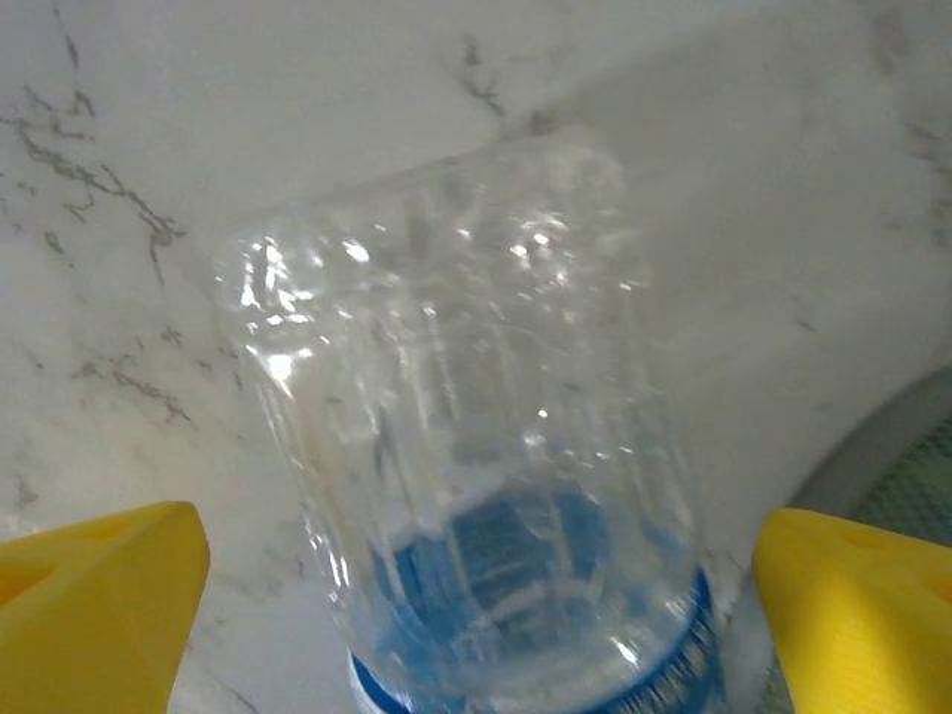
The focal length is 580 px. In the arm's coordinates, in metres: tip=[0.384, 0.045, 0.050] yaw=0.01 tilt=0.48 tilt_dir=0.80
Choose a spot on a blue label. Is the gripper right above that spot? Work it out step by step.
Blue label: pixel (686, 683)
Where the gripper would land: (435, 475)
Gap right in the picture ≈ 0.025 m
Gap up in the picture ≈ -0.016 m
Picture right, in the arm's axes = (cos(yaw), sin(yaw)) = (cos(0.01), sin(0.01)) = (1.000, 0.010)
Picture up, in the arm's axes = (-sin(yaw), cos(yaw)) = (-0.010, 1.000)
Move = gap right · picture right + gap up · picture up = 0.025 · (1.000, 0.010) + (-0.016) · (-0.010, 1.000) = (0.025, -0.016) m
Goal = tip + move = (0.384, 0.045) + (0.025, -0.016) = (0.409, 0.029) m
Distance to move = √(0.025² + (-0.016)²) = 0.030 m
Lined up (within 0.02 m)? 0.030 ≥ 0.02, so no
